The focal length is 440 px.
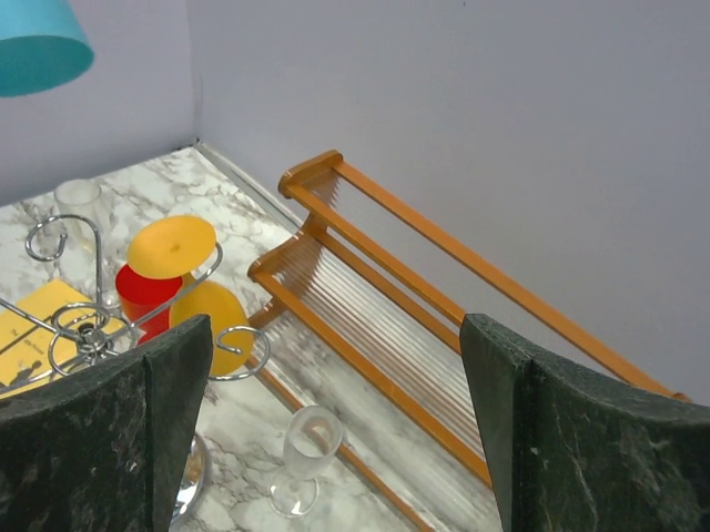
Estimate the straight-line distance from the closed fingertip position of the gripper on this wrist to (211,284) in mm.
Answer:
320

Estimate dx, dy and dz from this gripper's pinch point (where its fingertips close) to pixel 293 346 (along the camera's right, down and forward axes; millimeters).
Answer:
(-98, 111, 573)

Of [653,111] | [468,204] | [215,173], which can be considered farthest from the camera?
[215,173]

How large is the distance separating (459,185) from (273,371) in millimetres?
400

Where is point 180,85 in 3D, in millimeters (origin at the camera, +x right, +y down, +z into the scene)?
(-385, -397, 943)

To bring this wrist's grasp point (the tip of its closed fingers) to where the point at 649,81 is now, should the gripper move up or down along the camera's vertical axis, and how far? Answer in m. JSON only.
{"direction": "up", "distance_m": 0.203}

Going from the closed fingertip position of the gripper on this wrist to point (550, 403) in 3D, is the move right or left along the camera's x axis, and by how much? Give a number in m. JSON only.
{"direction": "right", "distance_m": 0.044}

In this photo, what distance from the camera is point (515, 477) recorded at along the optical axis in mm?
102

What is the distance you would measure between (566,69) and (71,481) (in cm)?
54.5

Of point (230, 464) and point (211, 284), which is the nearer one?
point (211, 284)

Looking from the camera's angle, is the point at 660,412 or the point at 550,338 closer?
the point at 660,412

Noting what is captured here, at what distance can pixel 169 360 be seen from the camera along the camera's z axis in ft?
0.367

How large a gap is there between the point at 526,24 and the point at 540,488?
0.520m

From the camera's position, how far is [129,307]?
53.3 cm

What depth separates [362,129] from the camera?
27.68 inches

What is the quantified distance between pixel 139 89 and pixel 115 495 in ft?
3.199

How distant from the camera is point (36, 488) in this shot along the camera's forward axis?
0.065 m

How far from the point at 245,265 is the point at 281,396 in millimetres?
269

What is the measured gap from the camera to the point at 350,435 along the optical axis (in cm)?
64.4

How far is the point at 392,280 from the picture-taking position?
666 millimetres

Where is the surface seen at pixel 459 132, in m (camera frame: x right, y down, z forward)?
(0.139, -0.184, 0.591)

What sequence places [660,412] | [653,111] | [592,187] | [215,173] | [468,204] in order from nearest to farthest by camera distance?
[660,412], [653,111], [592,187], [468,204], [215,173]

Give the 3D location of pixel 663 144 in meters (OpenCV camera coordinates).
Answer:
(0.315, -0.127, 0.443)

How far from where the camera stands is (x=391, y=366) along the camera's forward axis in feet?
2.402

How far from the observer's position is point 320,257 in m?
0.679

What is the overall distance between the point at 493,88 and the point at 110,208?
71.4 centimetres

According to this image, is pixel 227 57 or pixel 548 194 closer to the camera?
pixel 548 194
